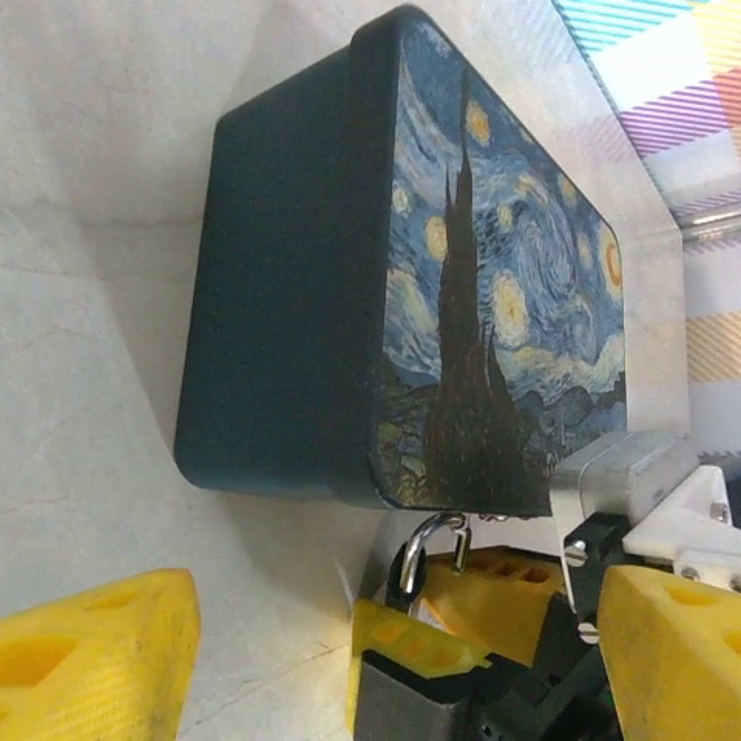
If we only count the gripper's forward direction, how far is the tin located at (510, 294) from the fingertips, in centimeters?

approximately 10.8 centimeters

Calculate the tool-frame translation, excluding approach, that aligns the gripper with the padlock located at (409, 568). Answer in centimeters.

right by 0.6 centimeters and down by 8.9 centimeters

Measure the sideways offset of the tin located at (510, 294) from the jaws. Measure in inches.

right by 1.4 inches

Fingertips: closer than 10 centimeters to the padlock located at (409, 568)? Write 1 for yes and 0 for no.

0

